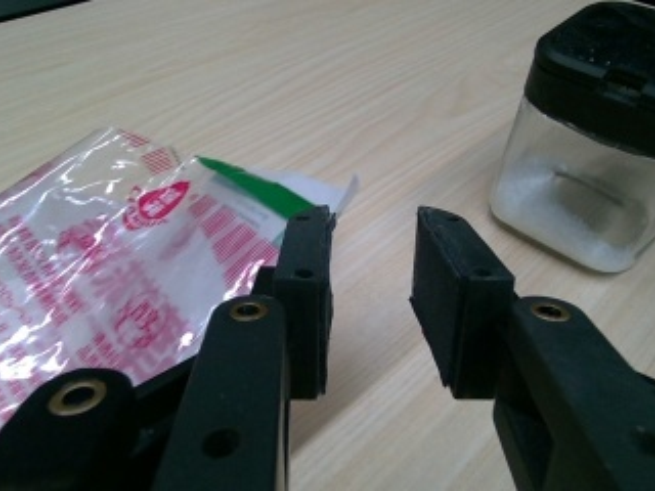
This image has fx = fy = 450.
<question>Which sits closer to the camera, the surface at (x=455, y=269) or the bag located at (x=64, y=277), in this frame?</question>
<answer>The surface at (x=455, y=269)</answer>
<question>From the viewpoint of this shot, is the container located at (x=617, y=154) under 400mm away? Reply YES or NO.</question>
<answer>YES</answer>
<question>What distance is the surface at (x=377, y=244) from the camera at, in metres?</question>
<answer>0.215m</answer>
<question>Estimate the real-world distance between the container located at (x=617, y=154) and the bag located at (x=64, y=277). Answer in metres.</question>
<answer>0.207m</answer>
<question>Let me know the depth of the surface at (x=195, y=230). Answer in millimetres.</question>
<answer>164mm</answer>
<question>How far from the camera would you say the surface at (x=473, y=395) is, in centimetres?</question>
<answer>8.4cm</answer>
